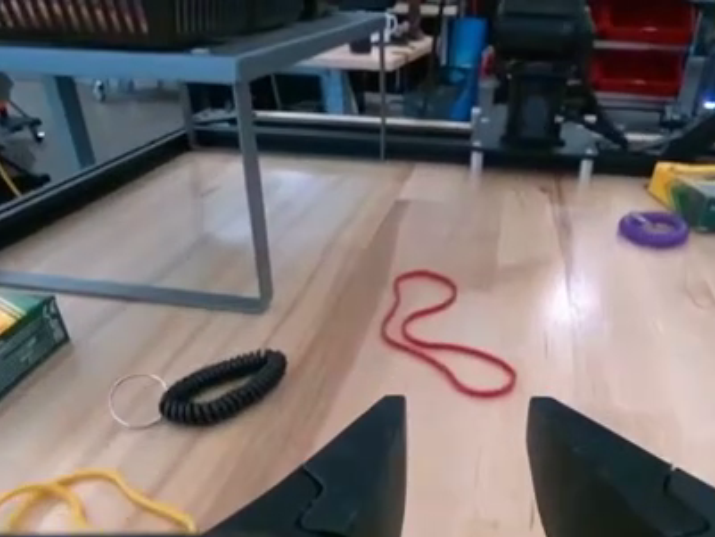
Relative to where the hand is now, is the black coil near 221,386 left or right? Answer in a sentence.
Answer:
To center on the black coil near 221,386, the arm must translate left.
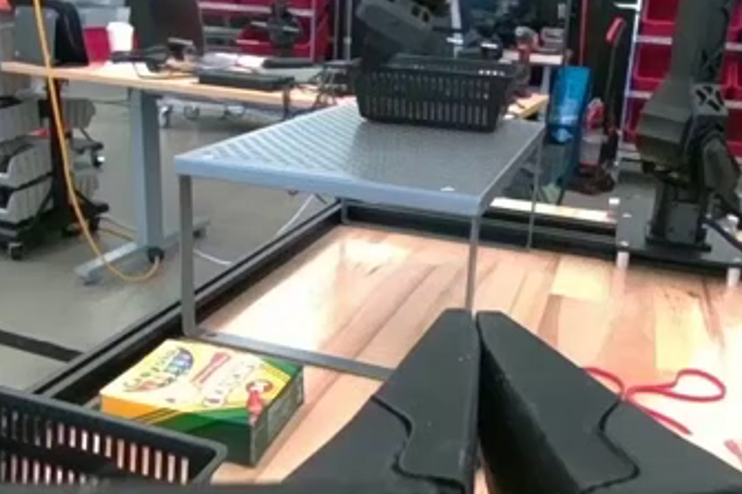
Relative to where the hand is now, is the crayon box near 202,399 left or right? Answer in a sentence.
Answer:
To center on the crayon box near 202,399, the arm must translate left.
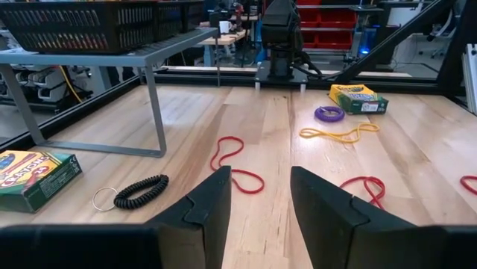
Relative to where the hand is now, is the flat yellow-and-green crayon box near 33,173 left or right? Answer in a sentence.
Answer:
To center on the flat yellow-and-green crayon box near 33,173, the arm must translate left.
